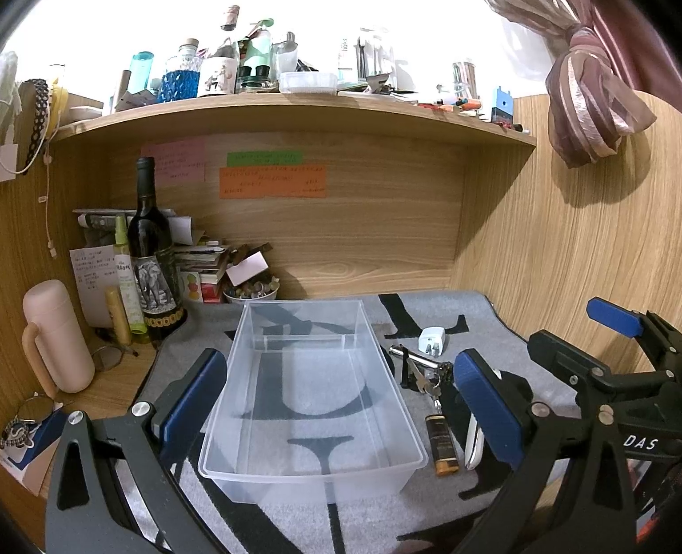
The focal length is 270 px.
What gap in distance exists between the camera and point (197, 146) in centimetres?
42.1

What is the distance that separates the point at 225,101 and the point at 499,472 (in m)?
0.488

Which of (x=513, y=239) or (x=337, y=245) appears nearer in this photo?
(x=513, y=239)

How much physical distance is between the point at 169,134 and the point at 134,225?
0.614ft

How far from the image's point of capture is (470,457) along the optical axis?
19.6 centimetres

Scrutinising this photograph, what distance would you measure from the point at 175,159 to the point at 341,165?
32.8 centimetres

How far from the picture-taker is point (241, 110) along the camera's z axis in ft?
0.883

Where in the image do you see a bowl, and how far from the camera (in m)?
(250, 292), 0.454 m

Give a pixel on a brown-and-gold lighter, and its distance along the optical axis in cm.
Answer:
[443,446], 22.2 cm

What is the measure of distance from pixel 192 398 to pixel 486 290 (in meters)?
0.557

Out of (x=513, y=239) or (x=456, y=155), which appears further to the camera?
(x=456, y=155)

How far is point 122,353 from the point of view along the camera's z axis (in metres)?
0.326

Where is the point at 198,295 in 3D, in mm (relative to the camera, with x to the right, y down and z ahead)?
(-239, 32, 416)

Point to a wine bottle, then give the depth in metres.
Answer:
(152, 257), 0.300 metres

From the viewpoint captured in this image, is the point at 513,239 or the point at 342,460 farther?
the point at 513,239

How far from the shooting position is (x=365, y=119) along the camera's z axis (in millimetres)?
334

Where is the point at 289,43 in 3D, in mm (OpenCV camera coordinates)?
(-80, -360, 301)

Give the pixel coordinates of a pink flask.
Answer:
(56,337)

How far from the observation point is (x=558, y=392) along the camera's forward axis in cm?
27.2

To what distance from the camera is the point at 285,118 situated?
1.096 feet

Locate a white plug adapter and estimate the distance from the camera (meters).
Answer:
(432,340), 0.381 meters

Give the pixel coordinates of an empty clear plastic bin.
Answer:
(312, 468)

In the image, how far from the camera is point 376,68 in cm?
40.1
